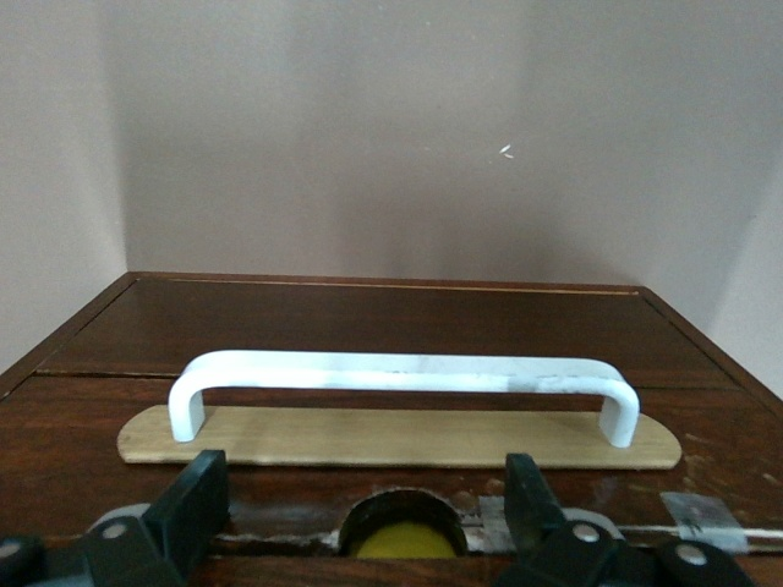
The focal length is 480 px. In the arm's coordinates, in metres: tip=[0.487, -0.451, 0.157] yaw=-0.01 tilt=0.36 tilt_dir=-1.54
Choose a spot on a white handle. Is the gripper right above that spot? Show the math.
White handle: at (404, 378)
Where the gripper would land: (365, 477)
Error right in the picture ~ 0.015 m
Error up in the picture ~ 0.035 m
Picture right, in the arm's axes = (cos(yaw), sin(yaw)) = (cos(-0.01), sin(-0.01)) = (1.000, -0.010)
Picture up, in the arm's axes = (-sin(yaw), cos(yaw)) = (0.010, 1.000)
Move = error right * picture right + error up * picture up = 0.015 * (1.000, -0.010) + 0.035 * (0.010, 1.000) = (0.015, 0.035) m
Goal = tip + move = (0.487, -0.451) + (0.015, 0.035) = (0.502, -0.416) m
Distance to move = sqrt(0.015**2 + 0.035**2) = 0.038 m
Lined up (within 0.02 m)? 0.038 >= 0.02, so no
